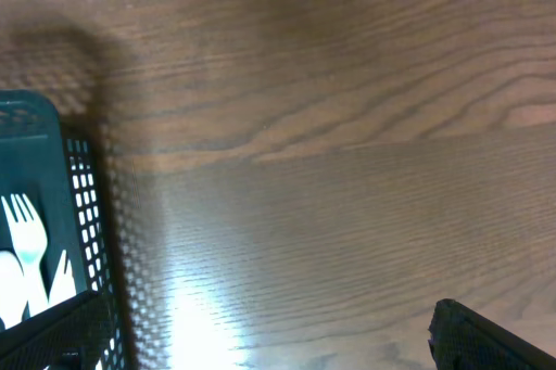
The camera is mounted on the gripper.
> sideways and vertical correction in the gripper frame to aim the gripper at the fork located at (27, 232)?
Left: 18.9cm, then down: 7.0cm.
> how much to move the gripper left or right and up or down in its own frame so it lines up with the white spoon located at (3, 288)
Left: 20.6cm, then down: 10.8cm.
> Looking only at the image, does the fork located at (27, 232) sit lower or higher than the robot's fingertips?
Higher.
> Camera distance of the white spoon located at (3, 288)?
27.1cm.
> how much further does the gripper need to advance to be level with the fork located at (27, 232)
16.3cm.
